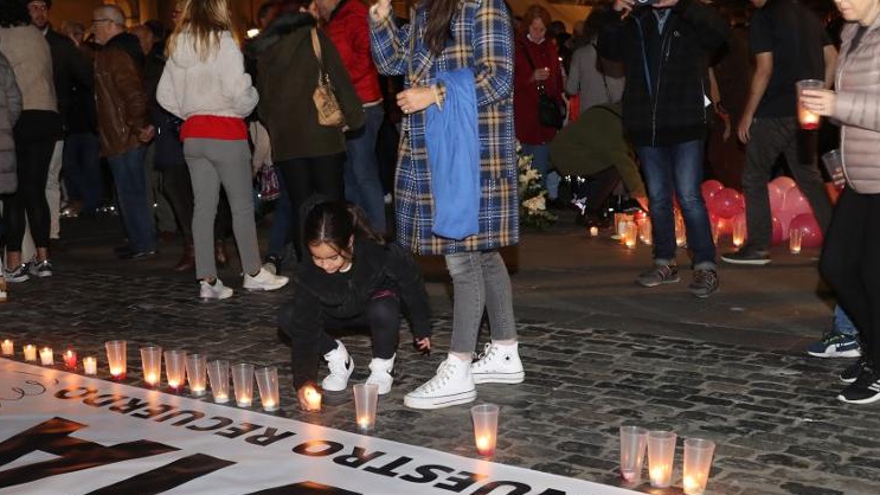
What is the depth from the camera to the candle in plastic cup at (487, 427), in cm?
467.2
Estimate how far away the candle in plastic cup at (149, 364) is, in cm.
596.9
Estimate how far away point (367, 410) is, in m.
5.031
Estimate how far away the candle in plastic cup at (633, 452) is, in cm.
432.4
